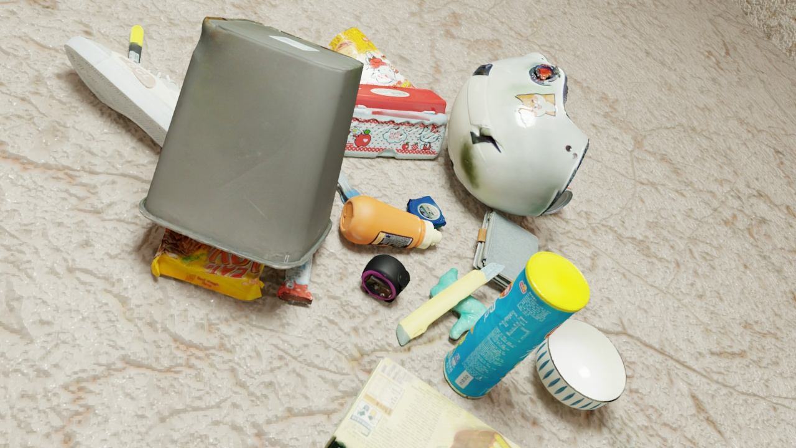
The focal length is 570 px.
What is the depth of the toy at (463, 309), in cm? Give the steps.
Edge pixels: (439, 277), (474, 323)
True span across the line of sight ~ 7.8 cm
Span in pixels = sqrt((474 - 439)**2 + (323 - 277)**2) = 58 px
Distance from the camera = focal length * true span / span in pixels = 570 * 7.8 / 58 = 76.7 cm
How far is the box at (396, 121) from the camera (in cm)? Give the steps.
Edge pixels: (351, 121), (447, 121)
True span across the line of sight ~ 15.7 cm
Span in pixels = 447 - 351 = 96 px
Distance from the camera = focal length * true span / span in pixels = 570 * 15.7 / 96 = 93.2 cm
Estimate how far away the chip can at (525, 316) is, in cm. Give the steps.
Edge pixels: (451, 388), (574, 265)
True span across the line of sight ~ 19.7 cm
Span in pixels = sqrt((574 - 451)**2 + (388 - 265)**2) = 174 px
Distance from the camera = focal length * true span / span in pixels = 570 * 19.7 / 174 = 64.5 cm
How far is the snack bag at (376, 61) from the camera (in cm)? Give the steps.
Edge pixels: (342, 31), (396, 87)
True span across the line of sight ~ 13.9 cm
Span in pixels = sqrt((396 - 342)**2 + (87 - 31)**2) = 78 px
Distance from the camera = focal length * true span / span in pixels = 570 * 13.9 / 78 = 101.6 cm
